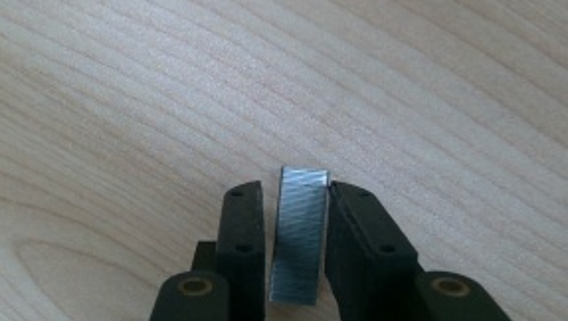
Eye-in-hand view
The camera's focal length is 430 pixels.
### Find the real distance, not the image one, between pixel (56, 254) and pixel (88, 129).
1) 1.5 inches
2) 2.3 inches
1

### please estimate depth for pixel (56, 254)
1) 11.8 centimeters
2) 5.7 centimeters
1

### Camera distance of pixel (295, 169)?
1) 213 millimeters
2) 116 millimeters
2

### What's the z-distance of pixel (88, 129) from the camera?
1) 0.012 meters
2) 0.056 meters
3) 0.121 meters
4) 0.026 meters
3

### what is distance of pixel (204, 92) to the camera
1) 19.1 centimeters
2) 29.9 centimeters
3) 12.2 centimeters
3

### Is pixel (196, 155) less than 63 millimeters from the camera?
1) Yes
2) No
2

